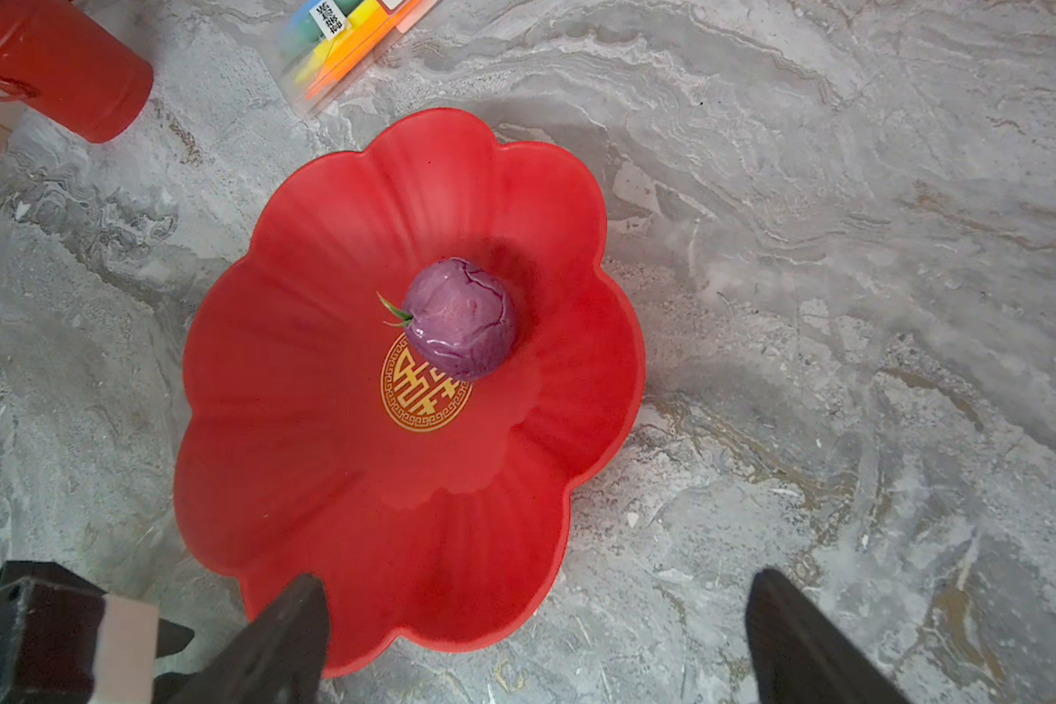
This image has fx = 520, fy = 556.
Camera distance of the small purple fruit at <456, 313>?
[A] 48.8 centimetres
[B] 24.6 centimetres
B
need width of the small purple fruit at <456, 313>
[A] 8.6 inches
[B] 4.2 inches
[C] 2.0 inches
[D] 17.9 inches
C
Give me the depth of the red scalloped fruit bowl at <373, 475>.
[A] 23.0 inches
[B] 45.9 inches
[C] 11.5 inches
C
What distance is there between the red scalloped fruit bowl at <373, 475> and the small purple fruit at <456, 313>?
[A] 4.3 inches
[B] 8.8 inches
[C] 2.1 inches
A
